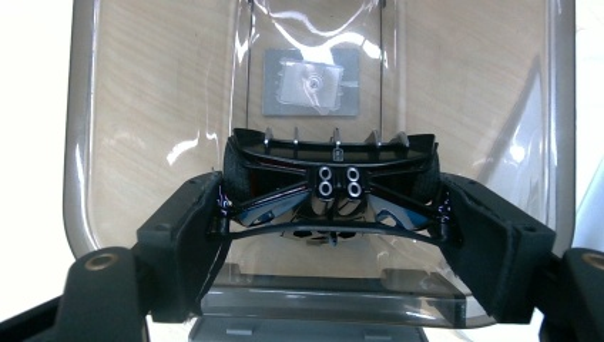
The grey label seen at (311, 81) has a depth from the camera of 227 millimetres.
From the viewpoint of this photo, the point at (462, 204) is 84 millimetres away.
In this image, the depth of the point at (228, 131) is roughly 231 millimetres.
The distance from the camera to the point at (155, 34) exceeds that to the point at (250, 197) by 141 millimetres.
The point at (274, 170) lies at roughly 95 millimetres from the camera.
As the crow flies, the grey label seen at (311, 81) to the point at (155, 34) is 127 millimetres.
